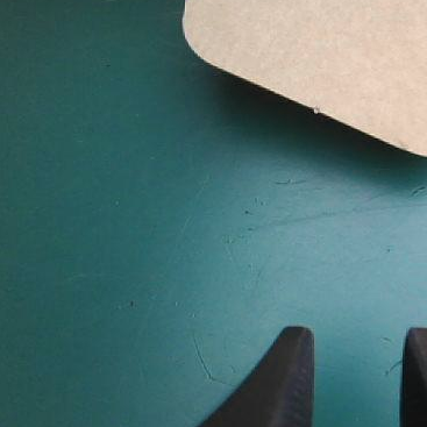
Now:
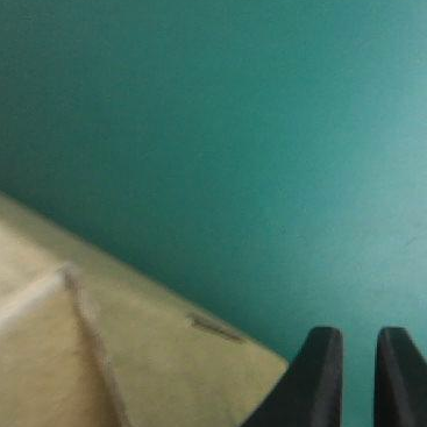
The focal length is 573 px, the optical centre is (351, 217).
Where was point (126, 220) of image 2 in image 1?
out of view
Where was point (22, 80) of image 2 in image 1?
out of view
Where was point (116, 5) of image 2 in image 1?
out of view
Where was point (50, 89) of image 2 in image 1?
out of view
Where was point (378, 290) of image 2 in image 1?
out of view
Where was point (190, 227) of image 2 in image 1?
out of view
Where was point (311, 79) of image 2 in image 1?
out of view
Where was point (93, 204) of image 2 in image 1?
out of view
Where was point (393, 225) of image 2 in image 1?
out of view
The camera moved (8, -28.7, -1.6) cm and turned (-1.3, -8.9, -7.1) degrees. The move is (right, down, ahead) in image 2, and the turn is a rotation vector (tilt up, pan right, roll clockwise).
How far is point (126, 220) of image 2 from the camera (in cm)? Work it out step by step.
Match in image 1: out of view, so can't triangulate
Depth by eye ≈ 33.9 cm
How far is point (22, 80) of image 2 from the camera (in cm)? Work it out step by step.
Match in image 1: out of view, so can't triangulate
Depth by eye ≈ 36.5 cm
